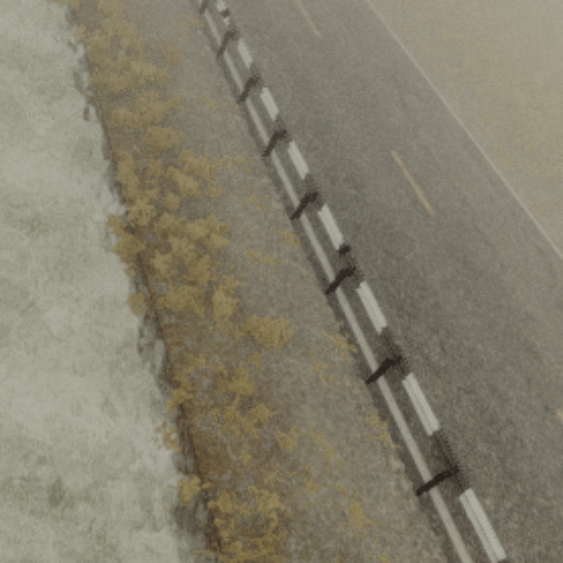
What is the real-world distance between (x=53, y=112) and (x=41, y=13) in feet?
13.2

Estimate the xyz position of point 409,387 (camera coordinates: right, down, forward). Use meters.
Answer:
(2.19, 1.78, 11.78)

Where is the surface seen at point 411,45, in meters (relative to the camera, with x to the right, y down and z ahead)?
(4.54, -8.38, 22.48)

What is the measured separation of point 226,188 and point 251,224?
3.61 ft

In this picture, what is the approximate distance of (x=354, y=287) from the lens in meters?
13.5

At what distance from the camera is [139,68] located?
1471 centimetres

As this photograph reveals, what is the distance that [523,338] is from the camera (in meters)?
14.4

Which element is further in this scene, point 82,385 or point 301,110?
point 301,110

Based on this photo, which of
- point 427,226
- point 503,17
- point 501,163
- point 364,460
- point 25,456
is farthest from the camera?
point 503,17

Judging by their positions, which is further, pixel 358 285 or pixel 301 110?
pixel 301 110

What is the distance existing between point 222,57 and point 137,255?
7.47 meters

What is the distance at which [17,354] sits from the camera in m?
10.6

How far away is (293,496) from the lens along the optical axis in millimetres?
10419

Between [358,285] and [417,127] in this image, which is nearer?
[358,285]

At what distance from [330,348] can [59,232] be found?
564cm

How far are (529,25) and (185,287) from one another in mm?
22183

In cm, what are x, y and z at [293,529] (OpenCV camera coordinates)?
(14, 360, 1010)

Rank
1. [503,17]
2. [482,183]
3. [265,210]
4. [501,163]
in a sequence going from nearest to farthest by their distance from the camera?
[265,210] < [482,183] < [501,163] < [503,17]

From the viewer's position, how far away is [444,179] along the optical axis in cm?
1722

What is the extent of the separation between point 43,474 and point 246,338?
403 centimetres

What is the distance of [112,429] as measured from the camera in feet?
34.4

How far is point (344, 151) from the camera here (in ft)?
53.5

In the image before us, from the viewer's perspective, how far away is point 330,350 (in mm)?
12482
